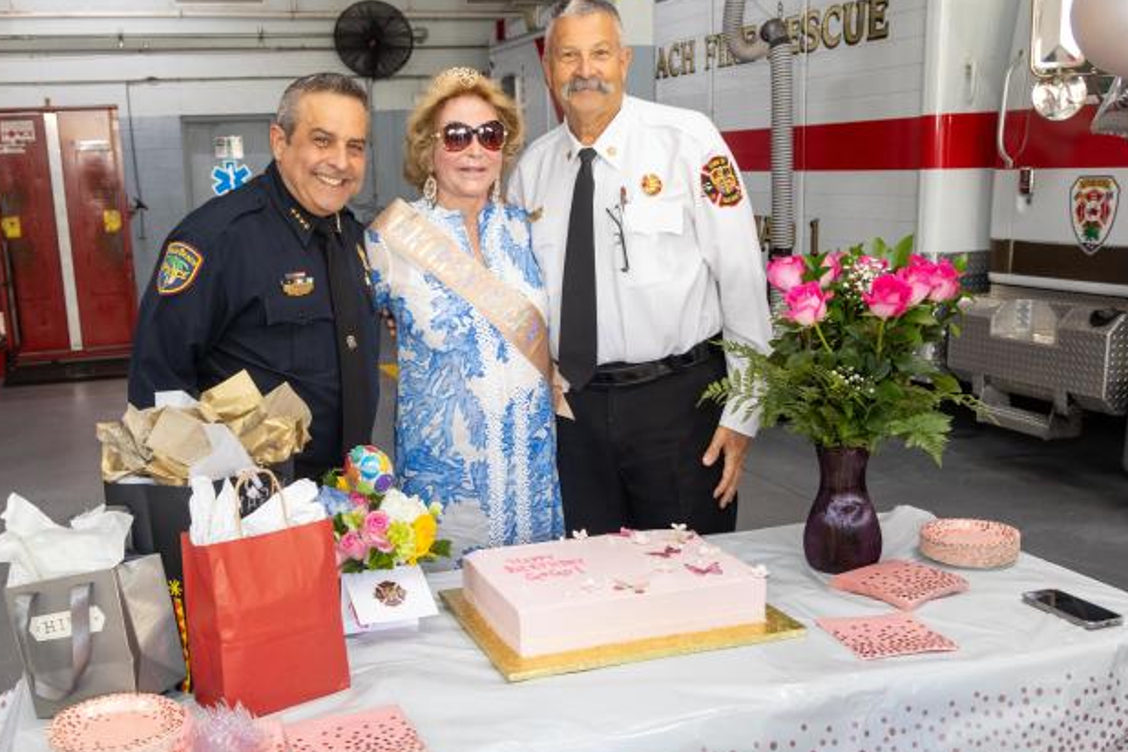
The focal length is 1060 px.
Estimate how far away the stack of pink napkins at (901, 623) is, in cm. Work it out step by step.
Edges: (829, 584), (968, 584)
Real size ≈ 21.2 cm
Apparent size = 968 − 829 = 139 px
Distance = focal length × real size / apparent size = 1060 × 21.2 / 139 = 161.7 cm
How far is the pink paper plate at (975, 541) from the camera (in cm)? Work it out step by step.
Edges: (917, 542), (1021, 546)
Real size ≈ 17.7 cm
Apparent size = √((1021 − 917)² + (546 − 542)²) = 104 px
Distance = focal length × real size / apparent size = 1060 × 17.7 / 104 = 180.4 cm
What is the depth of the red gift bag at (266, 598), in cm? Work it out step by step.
Edges: (232, 481), (254, 716)
Real size ≈ 29.2 cm
Apparent size = √((254 − 232)² + (716 − 481)²) = 236 px
Distance = focal length × real size / apparent size = 1060 × 29.2 / 236 = 131.2 cm
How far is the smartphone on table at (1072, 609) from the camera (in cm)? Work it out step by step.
Edges: (1028, 591), (1115, 626)
Real size ≈ 14.2 cm
Apparent size = √((1115 − 1028)² + (626 − 591)²) = 94 px
Distance = focal length × real size / apparent size = 1060 × 14.2 / 94 = 160.1 cm
